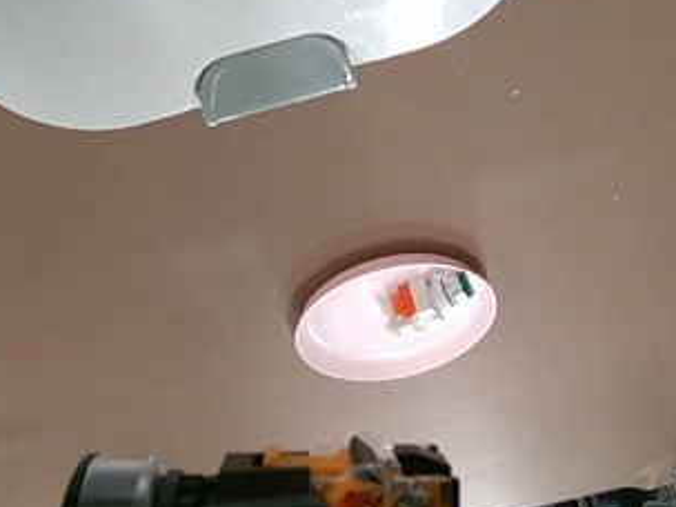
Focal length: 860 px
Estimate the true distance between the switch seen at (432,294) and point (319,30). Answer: Approximately 17.5 inches
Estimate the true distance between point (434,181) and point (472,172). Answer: Approximately 1.1 inches
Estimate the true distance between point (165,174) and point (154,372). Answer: Approximately 10.2 inches
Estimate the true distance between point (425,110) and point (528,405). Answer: Approximately 19.8 inches
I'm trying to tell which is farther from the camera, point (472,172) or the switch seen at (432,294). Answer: The switch seen at (432,294)
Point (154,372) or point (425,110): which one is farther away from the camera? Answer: Point (154,372)
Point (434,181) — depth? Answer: Approximately 25.6 inches
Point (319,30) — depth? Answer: Approximately 13.3 inches
